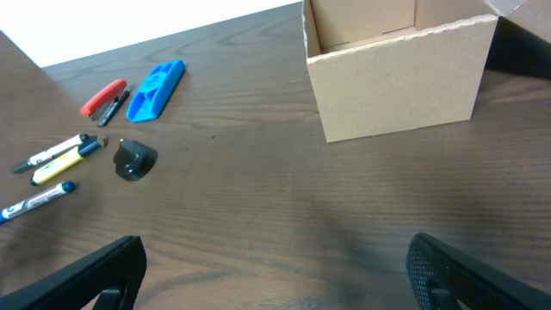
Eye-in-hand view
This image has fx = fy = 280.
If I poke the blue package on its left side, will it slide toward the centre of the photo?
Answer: yes
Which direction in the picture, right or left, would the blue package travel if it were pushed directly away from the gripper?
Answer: left
